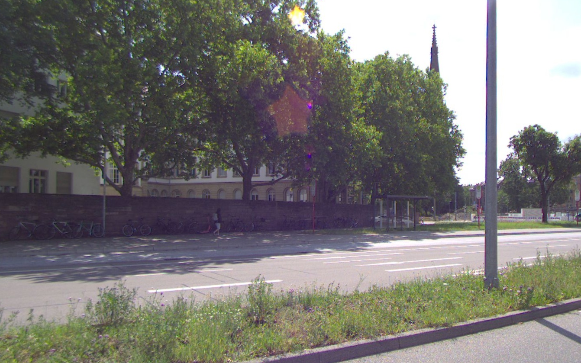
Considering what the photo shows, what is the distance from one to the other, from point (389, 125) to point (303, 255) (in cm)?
2221

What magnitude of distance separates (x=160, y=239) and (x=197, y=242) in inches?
83.0

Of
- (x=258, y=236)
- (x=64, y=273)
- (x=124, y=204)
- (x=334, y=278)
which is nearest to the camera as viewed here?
(x=334, y=278)

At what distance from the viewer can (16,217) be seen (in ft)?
69.4

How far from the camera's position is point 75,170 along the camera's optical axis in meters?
33.6

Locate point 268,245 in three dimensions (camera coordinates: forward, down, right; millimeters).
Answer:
(20473, 2948, -1054)

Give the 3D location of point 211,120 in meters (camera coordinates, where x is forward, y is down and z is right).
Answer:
(24.91, -3.33, -4.50)

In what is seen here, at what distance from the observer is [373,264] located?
1222 centimetres

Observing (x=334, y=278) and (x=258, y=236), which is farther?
(x=258, y=236)

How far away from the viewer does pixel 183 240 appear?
66.4 feet

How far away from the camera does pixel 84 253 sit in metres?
16.7

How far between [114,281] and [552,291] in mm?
8531

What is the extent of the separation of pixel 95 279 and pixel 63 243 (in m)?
9.82

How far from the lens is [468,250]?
1639cm

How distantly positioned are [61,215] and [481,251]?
21.5 meters

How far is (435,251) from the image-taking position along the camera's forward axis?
54.1 feet

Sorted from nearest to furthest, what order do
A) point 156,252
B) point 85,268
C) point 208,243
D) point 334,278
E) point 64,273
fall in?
point 334,278, point 64,273, point 85,268, point 156,252, point 208,243

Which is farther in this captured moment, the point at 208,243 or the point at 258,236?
the point at 258,236

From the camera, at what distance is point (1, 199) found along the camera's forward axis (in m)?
20.8

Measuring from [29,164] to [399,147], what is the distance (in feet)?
97.0

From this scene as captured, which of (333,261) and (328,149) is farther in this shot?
(328,149)

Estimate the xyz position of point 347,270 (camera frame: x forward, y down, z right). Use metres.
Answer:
(10.81, 2.20, 1.47)

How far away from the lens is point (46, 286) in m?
8.93
